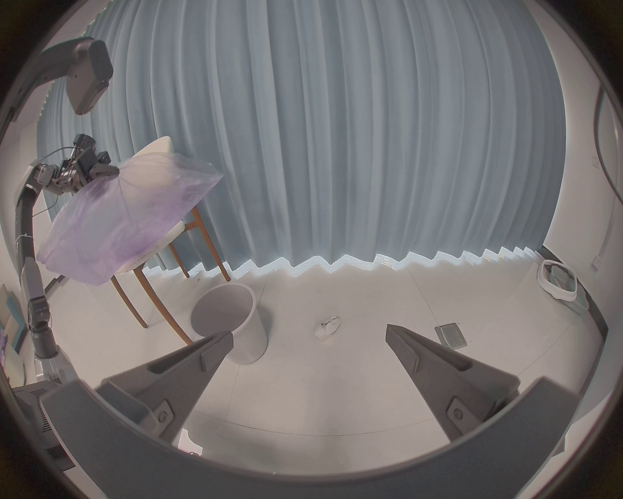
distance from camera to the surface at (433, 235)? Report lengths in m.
About 0.853 m
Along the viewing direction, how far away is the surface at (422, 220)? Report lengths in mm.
About 817 mm
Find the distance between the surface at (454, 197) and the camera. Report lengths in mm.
About 707 mm
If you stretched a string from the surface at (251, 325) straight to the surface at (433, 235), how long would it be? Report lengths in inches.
About 40.1 in
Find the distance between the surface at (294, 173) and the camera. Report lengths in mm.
About 714 mm
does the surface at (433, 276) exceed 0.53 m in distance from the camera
Yes
